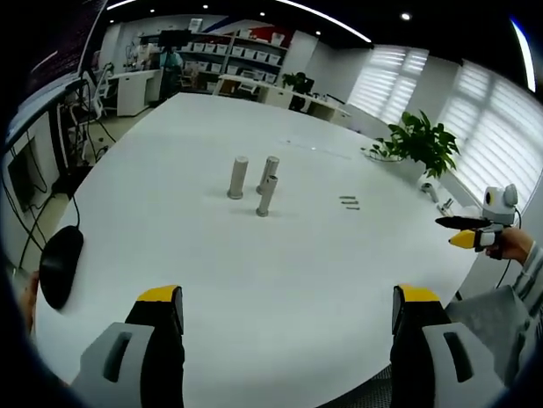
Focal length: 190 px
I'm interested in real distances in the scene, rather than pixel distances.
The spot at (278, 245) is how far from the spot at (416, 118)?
920 millimetres
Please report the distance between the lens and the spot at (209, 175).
317 millimetres
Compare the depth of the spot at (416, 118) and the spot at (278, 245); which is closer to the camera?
The spot at (278, 245)
